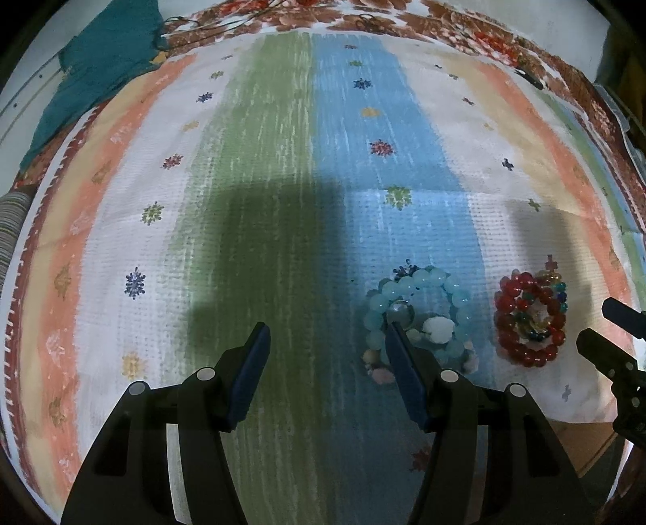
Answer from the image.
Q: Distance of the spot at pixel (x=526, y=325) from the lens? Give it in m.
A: 0.134
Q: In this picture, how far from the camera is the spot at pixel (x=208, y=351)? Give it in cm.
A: 12.7
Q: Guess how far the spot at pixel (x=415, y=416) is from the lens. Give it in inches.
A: 2.7
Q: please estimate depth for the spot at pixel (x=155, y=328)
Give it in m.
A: 0.129
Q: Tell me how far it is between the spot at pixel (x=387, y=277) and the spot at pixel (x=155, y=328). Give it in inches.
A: 6.0
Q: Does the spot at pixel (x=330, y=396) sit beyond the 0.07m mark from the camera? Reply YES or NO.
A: YES
